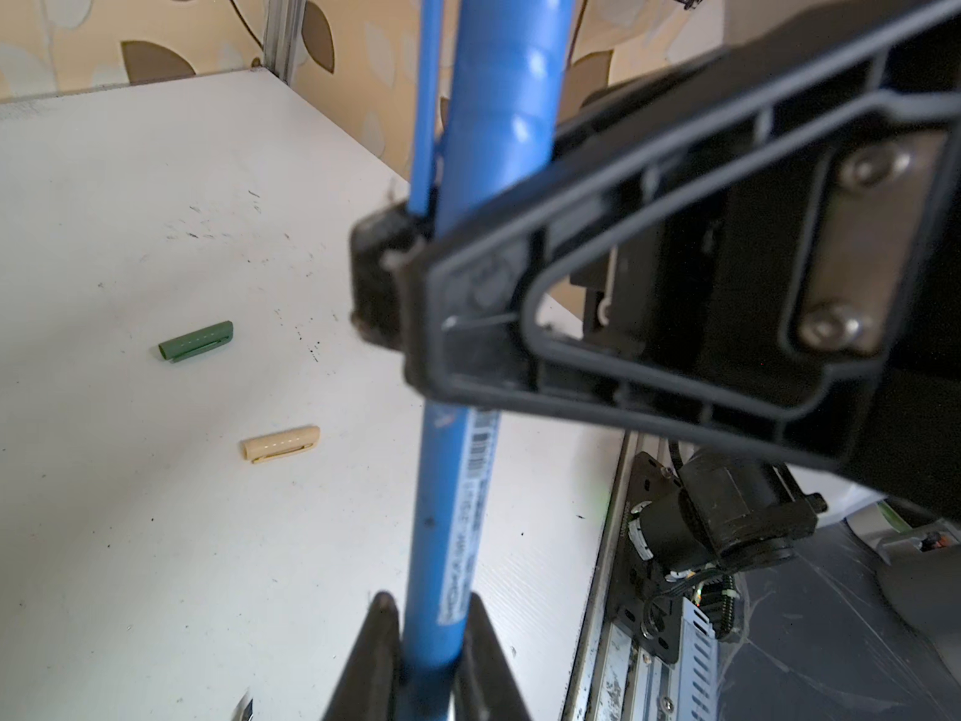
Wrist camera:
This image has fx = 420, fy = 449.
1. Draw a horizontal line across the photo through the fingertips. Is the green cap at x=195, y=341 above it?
Yes
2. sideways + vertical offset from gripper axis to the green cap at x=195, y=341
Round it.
Left 0.18 m / down 0.04 m
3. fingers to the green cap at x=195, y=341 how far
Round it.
0.32 m
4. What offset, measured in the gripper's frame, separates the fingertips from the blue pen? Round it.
Right 0.00 m / up 0.04 m / back 0.01 m
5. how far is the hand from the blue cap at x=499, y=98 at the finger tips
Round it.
0.09 m
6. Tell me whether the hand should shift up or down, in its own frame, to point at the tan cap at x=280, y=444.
Down
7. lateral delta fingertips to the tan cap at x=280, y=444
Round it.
Left 0.11 m
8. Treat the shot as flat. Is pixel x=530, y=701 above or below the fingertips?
Below
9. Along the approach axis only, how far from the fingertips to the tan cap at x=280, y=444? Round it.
0.21 m
